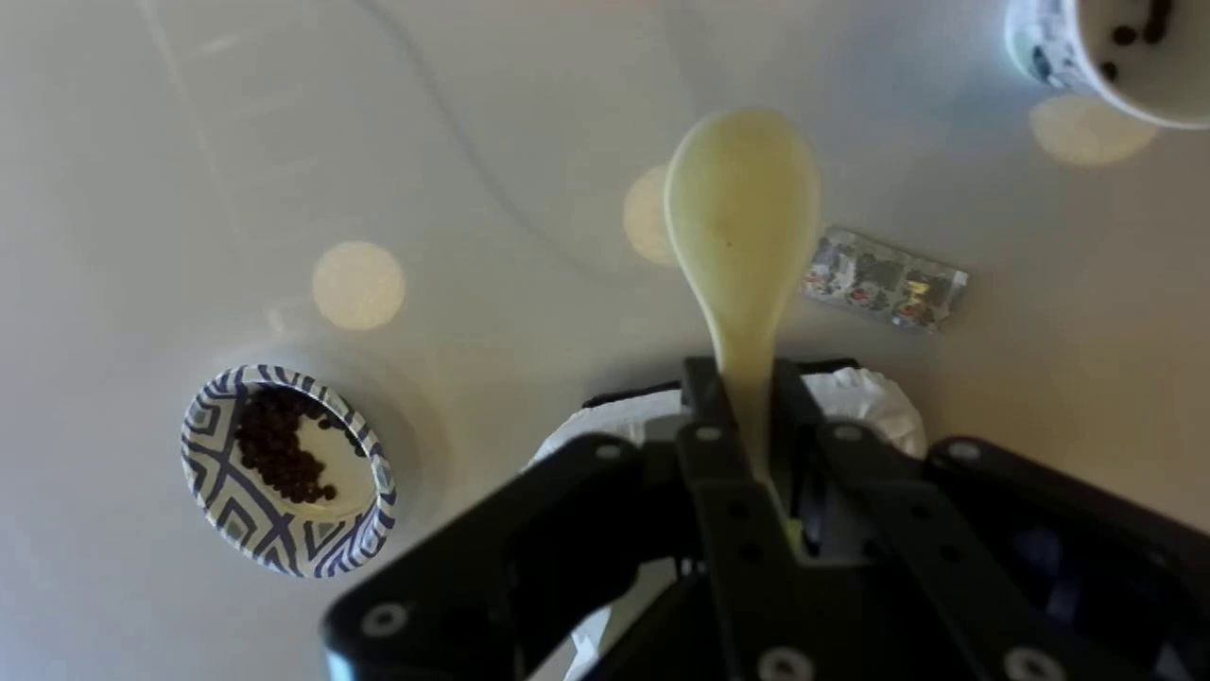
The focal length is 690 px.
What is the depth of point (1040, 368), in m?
0.357
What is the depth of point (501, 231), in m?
0.396
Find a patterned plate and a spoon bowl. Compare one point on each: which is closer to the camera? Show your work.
Patterned plate: at (247, 507), depth ≈ 47.3 cm
Spoon bowl: at (742, 194), depth ≈ 15.9 cm
Compare the depths: 15.9 < 47.3
Answer: spoon bowl
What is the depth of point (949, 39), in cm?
32.1
